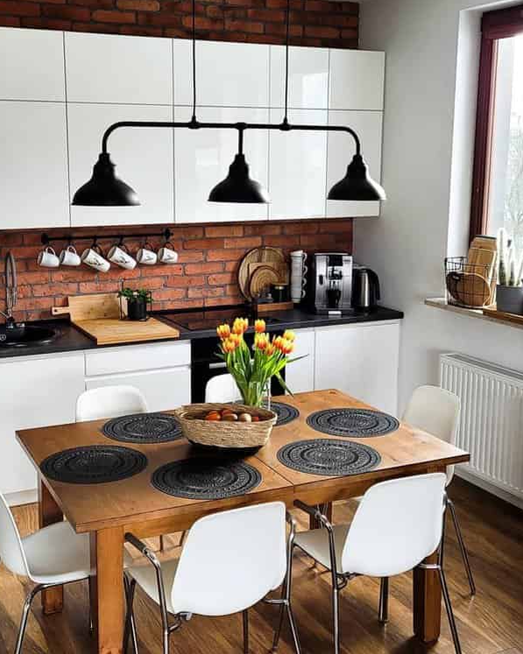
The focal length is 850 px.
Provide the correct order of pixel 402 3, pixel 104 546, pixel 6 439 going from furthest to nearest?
pixel 402 3 → pixel 6 439 → pixel 104 546

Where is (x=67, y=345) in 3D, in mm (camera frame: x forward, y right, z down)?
(4305, -996, 94)

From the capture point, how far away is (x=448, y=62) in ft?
15.4

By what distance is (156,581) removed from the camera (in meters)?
2.78

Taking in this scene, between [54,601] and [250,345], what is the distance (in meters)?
1.98

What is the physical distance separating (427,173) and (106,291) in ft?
6.55

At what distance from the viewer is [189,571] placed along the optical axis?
2503mm

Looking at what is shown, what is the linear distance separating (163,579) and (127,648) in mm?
567

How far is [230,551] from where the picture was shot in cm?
252

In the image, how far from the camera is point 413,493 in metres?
2.77

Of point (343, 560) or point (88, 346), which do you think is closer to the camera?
point (343, 560)

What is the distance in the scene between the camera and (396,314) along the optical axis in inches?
206

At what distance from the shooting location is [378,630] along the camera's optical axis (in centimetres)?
337

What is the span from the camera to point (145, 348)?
14.7 ft

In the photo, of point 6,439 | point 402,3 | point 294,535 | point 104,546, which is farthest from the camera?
point 402,3

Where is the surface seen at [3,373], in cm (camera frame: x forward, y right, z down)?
(417, -128, 23)

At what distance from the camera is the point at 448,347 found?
16.2ft

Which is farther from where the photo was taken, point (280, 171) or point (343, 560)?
point (280, 171)

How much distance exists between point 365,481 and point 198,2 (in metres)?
3.23

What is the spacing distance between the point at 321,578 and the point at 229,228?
2.33 metres

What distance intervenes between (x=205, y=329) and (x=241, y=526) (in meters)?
2.28

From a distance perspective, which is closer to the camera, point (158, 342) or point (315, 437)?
point (315, 437)

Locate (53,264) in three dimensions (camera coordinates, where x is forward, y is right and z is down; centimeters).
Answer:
(463, -115, -34)
